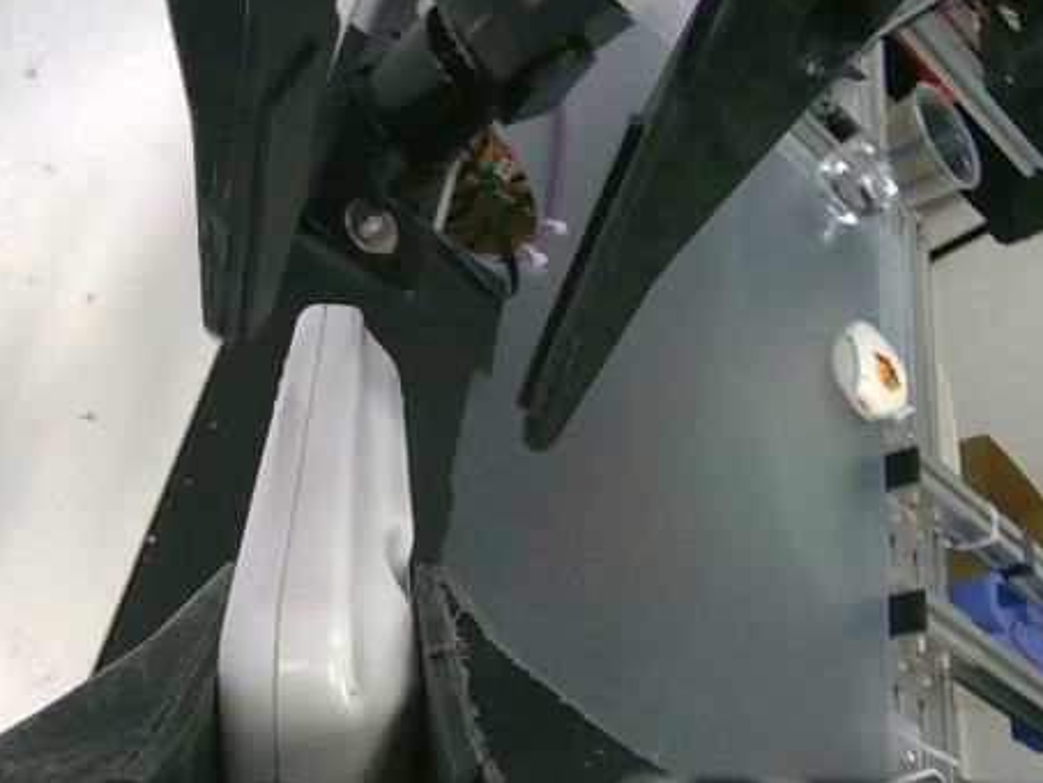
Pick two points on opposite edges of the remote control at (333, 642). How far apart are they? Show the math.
True span ≈ 2.2 cm
Edges: (219, 642), (415, 642)
Span in the image = 415 - 219 = 196 px
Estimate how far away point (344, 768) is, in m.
0.10
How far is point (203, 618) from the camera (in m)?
0.12
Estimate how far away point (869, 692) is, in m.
0.65
